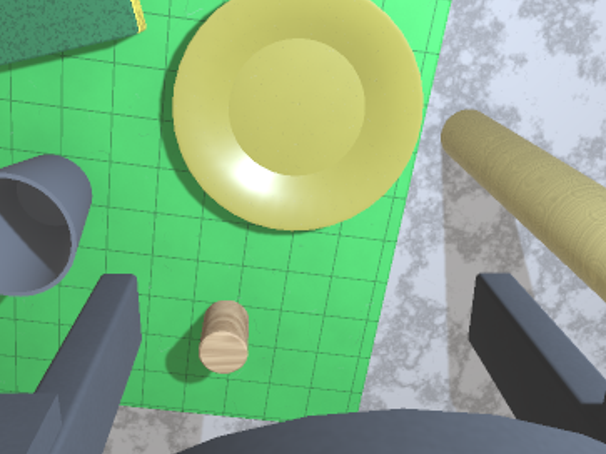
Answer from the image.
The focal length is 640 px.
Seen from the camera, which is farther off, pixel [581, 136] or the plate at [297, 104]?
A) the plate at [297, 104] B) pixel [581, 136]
B) pixel [581, 136]

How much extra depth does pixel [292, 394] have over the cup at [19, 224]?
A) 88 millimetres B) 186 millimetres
A) 88 millimetres

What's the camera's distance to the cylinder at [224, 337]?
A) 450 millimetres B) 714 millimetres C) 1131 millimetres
A) 450 millimetres

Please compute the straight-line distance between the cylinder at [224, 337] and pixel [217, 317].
23 millimetres.

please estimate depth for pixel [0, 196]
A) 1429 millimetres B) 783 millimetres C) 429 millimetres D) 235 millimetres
C) 429 millimetres

